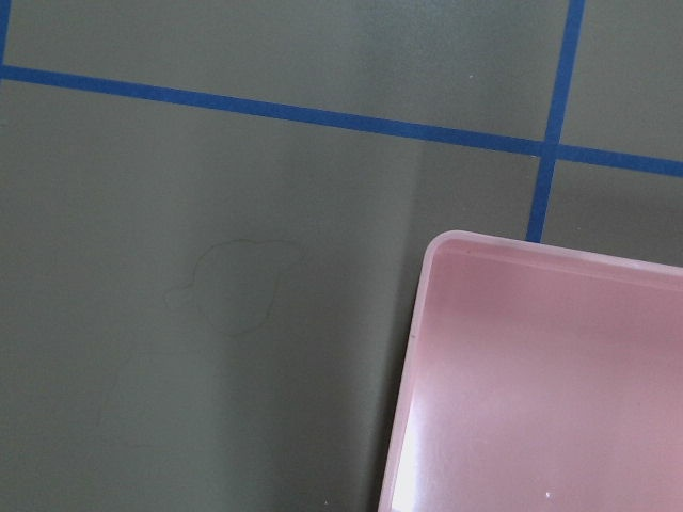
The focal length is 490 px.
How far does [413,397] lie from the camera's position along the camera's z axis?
1.117 feet

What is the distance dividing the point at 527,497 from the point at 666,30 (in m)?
0.324

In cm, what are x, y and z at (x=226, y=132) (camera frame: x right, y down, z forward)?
(-8.2, -8.6, 34.8)

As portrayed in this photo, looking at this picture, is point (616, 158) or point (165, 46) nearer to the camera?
point (616, 158)

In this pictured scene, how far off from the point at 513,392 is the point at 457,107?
0.645 feet

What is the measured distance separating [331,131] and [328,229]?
0.068 m

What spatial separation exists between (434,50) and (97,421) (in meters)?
0.360

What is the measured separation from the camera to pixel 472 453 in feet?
1.106

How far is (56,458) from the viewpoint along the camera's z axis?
37.0cm

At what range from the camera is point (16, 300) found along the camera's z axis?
0.367m

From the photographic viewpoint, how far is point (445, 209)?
33.7 centimetres

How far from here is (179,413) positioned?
1.180 feet

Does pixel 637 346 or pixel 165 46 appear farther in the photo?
pixel 165 46

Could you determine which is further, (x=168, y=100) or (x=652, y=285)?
(x=168, y=100)

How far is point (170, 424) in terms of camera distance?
0.361 metres

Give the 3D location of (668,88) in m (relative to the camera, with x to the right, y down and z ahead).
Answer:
(0.213, -0.109, 0.321)

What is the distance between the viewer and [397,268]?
34.1 centimetres

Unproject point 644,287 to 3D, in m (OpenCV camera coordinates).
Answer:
(0.199, 0.022, 0.325)

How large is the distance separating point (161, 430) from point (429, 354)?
7.98 inches

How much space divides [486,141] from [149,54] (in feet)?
0.800

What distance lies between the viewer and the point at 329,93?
34.1cm
